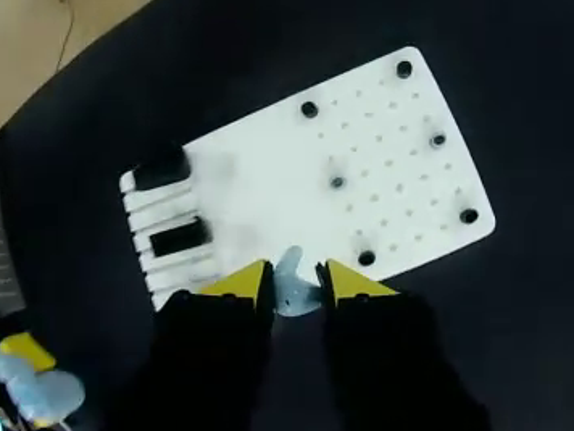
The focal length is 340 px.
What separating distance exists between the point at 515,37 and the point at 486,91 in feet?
0.200

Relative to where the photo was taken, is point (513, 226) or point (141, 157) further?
point (141, 157)

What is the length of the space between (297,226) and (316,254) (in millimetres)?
26

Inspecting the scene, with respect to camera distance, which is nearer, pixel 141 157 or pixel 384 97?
pixel 384 97

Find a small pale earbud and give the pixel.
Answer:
(291, 291)

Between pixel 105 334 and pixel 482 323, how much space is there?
0.375 meters

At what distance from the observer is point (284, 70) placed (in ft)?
0.879

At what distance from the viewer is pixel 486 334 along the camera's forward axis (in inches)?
9.07

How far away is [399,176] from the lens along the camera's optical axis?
0.240 metres

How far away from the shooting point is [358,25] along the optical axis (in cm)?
24.8

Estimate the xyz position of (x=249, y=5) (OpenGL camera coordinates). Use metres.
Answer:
(-0.039, 0.194, -0.276)

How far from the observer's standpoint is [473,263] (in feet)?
0.762

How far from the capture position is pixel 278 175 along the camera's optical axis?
0.266 meters

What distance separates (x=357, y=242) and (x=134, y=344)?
0.846 ft

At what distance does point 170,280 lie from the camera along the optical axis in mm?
299

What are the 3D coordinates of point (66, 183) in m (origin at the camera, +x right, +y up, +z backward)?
(-0.264, 0.024, -0.348)

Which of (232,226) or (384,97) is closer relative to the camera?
(384,97)

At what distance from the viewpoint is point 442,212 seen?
0.759 feet
